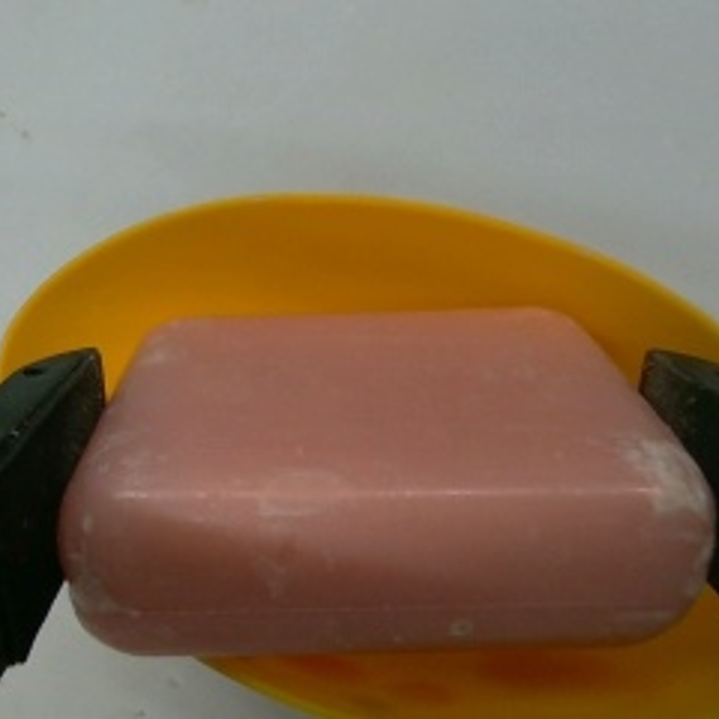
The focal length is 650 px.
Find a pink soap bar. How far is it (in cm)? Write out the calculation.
Position in the image: (399, 480)
Edges: (71, 491), (700, 471)
Apparent span = sqrt((700 - 71)^2 + (491 - 471)^2) = 629 px
Real span: about 6.8 cm
Depth = focal length * real span / apparent span = 650 * 6.8 / 629 = 7.0 cm
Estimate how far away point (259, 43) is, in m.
0.20
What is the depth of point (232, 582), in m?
0.07
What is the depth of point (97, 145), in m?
0.20
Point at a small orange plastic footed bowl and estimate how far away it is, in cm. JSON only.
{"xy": [280, 253], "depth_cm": 11.9}
